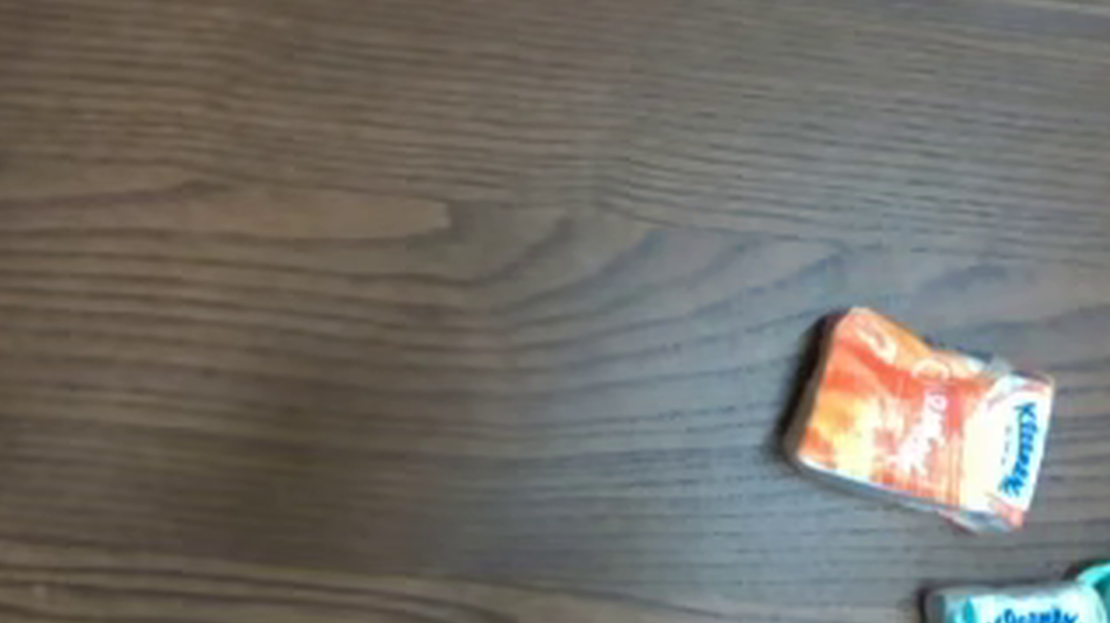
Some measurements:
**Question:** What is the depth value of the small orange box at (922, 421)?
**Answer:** Approx. 34.7 centimetres

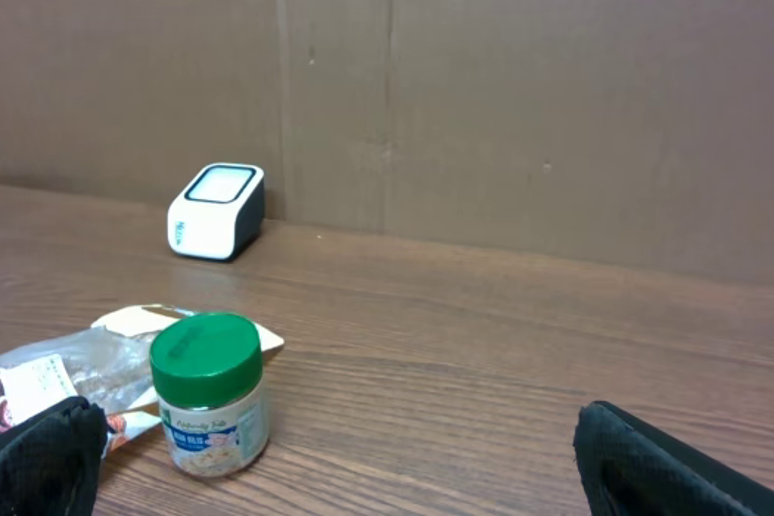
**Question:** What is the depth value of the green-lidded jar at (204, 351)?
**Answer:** Approx. 28.4 centimetres

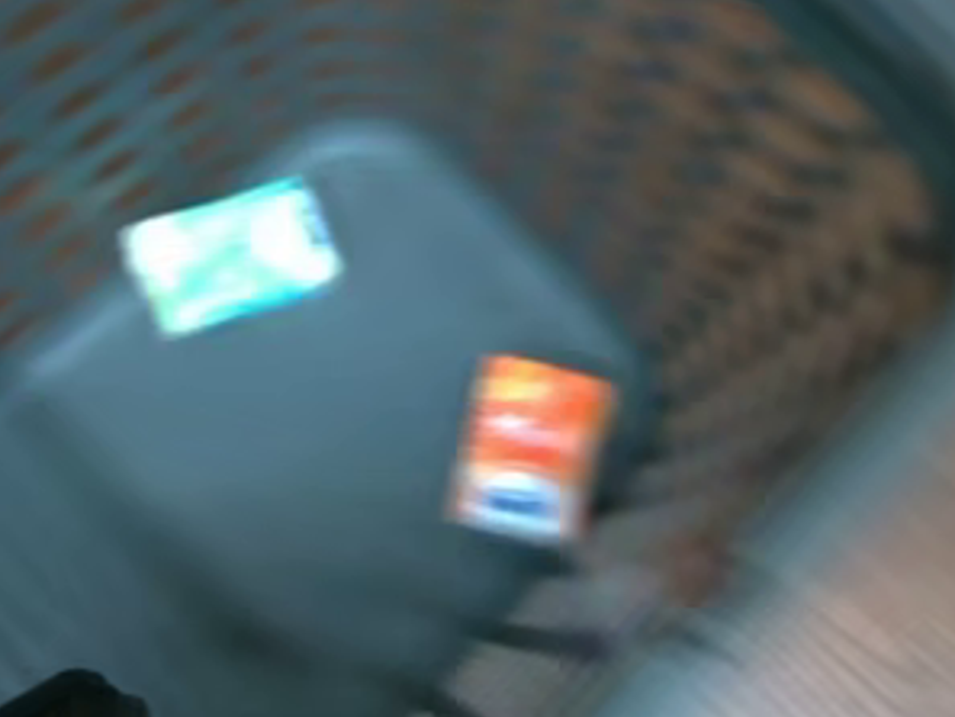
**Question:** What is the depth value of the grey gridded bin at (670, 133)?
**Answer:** Approx. 37.1 centimetres

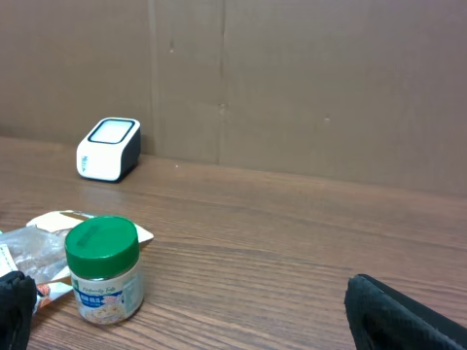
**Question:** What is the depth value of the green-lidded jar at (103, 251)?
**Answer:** Approx. 27.4 centimetres

